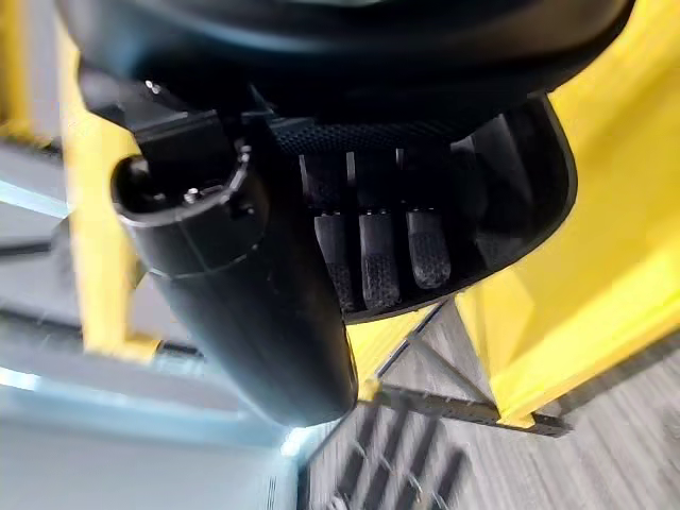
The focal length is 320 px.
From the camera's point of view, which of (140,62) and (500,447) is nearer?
(140,62)

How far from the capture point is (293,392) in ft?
0.26

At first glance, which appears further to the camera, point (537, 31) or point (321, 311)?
point (321, 311)

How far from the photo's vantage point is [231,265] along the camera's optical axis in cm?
5.5

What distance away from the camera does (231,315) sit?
61 millimetres

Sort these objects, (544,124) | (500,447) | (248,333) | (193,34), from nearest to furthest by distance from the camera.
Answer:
(193,34) < (248,333) < (544,124) < (500,447)

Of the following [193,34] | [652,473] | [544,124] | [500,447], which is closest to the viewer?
[193,34]

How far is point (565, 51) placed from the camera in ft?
0.15

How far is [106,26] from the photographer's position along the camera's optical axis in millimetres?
42

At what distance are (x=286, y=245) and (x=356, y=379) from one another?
5.6cm

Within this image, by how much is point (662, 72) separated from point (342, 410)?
1.167ft

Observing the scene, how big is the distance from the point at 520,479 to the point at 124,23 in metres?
0.97

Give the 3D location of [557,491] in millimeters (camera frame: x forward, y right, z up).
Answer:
(677, 461, -483)

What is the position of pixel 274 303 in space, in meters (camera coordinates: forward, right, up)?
(0.062, -0.013, -0.008)

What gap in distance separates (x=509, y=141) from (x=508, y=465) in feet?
2.94

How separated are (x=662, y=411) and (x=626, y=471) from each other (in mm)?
135

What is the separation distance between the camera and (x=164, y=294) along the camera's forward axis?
6.1 centimetres

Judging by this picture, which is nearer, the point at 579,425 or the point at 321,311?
the point at 321,311

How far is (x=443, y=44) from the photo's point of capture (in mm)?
43

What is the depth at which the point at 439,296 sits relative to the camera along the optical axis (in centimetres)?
10.5

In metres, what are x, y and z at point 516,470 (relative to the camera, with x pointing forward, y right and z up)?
(0.743, 0.409, -0.477)

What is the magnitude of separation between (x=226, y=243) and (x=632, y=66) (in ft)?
1.14

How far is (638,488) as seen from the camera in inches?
22.80
